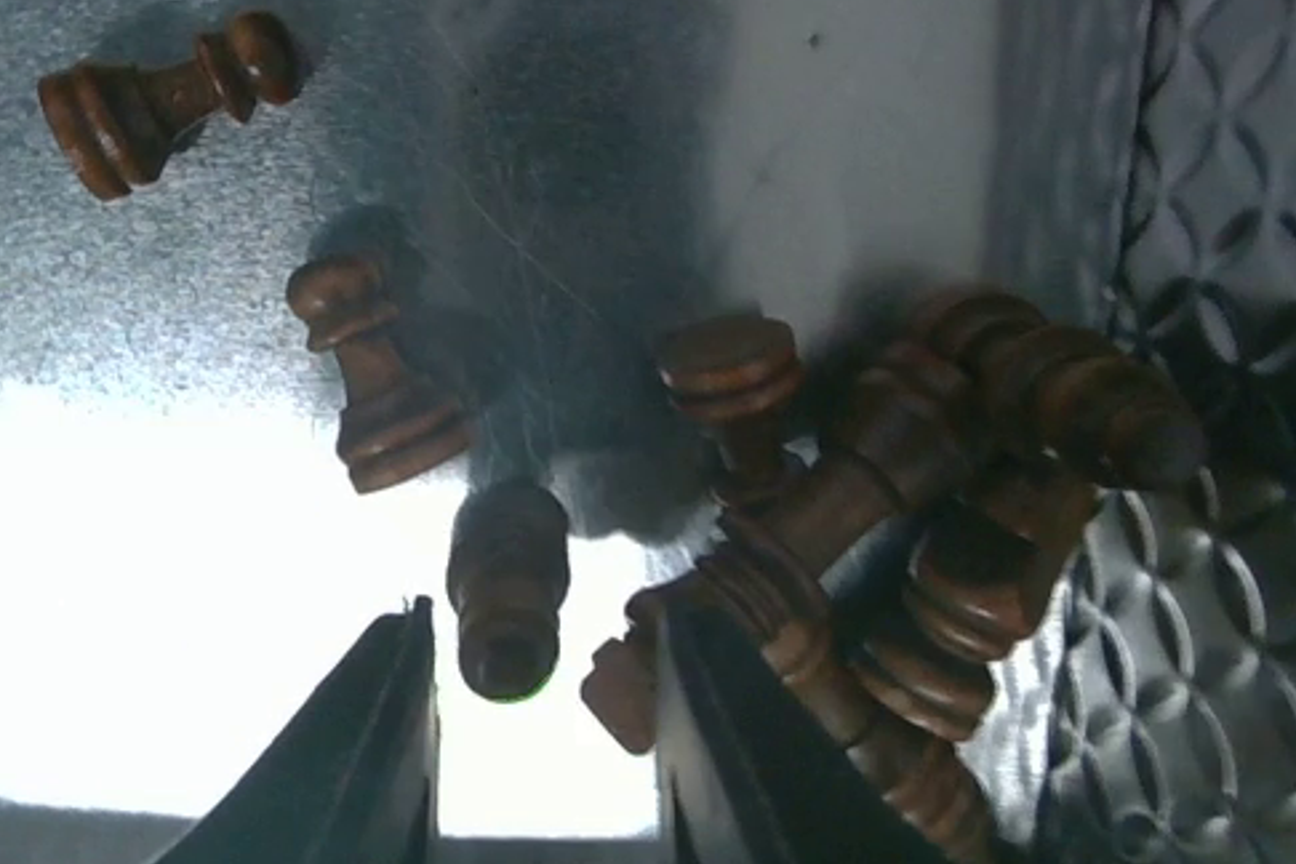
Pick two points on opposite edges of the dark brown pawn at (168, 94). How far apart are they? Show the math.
Real span ≈ 2.7 cm
Edges: (61, 148), (285, 36)
Apparent span = √((285 - 61)² + (148 - 36)²) = 250 px
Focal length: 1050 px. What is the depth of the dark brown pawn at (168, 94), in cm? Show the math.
Depth = focal length · real span / apparent span = 1050 · 2.7 / 250 = 11.3 cm
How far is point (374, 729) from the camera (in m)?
0.07
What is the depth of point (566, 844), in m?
0.14
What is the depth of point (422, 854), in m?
0.09
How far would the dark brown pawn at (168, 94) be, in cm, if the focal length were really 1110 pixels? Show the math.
Depth = focal length · real span / apparent span = 1110 · 2.7 / 250 = 12.0 cm
